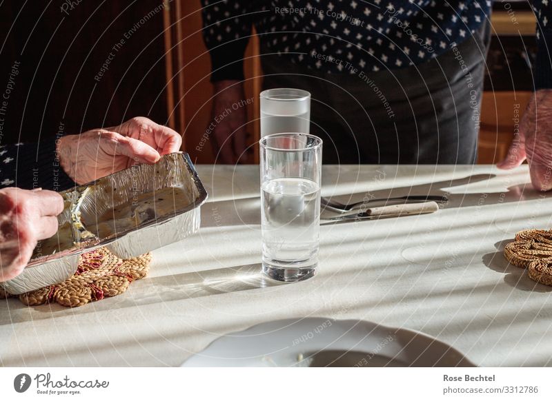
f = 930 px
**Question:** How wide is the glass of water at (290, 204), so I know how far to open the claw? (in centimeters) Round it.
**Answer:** 5

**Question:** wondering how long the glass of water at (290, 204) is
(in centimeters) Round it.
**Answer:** 14

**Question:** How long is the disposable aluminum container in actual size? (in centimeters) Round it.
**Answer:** 20

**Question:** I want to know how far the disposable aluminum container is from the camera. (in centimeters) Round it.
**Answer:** 80

